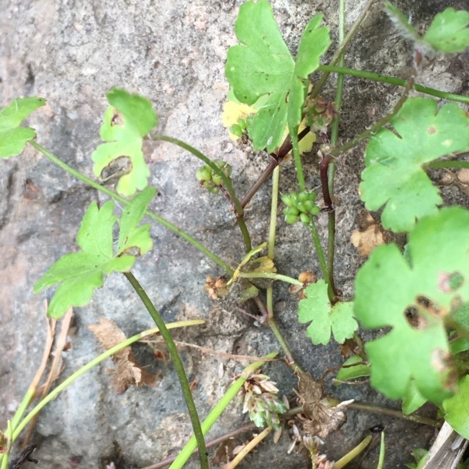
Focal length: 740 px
From where the camera stands, is the spot at [390, 315] or the plant debris @ [121, 358] closer?
(A) the spot at [390, 315]
(B) the plant debris @ [121, 358]
-> (A) the spot at [390, 315]
So how far is the dry grass blade @ [54, 364] from the green stem @ [125, 201]?
(A) 5.1 centimetres
(B) 2.9 centimetres
-> (B) 2.9 centimetres
Depth to the small green flower bud cluster @ [261, 401], please.
(A) 18.0 centimetres
(B) 53.0 centimetres
(C) 10.5 centimetres
(D) 30.8 centimetres
-> (C) 10.5 centimetres
For the log: distance between the plant debris @ [121, 358] and the green rounded leaf @ [325, 315]?
(A) 3.1 centimetres
(B) 1.8 centimetres
-> (A) 3.1 centimetres
What distance separates the leaf with holes @ [98, 253] from the small green flower bud cluster @ [261, 401]?
(A) 2.1 centimetres
(B) 3.1 centimetres
-> (B) 3.1 centimetres
Please report the distance between the lens and the green stem @ [125, 201].
(A) 7.1 centimetres
(B) 10.1 centimetres
-> (B) 10.1 centimetres
Give me the direct distance from the spot at [368, 294] to the spot at [228, 322].
(A) 3.2 centimetres
(B) 12.9 centimetres
(C) 5.1 centimetres
(D) 8.1 centimetres
-> (A) 3.2 centimetres
